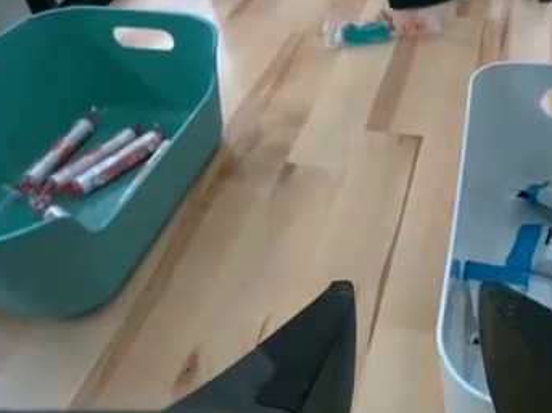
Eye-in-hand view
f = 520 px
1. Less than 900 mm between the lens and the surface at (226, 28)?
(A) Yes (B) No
A
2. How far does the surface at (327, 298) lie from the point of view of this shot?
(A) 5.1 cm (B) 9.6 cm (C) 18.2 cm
B
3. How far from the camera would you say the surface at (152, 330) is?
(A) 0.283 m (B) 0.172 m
A
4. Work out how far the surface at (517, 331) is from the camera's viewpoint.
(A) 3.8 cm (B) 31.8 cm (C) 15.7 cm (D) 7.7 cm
D
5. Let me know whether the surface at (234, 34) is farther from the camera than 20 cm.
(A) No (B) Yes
B
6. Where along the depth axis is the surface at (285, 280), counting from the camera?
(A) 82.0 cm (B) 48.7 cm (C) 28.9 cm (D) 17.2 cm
C
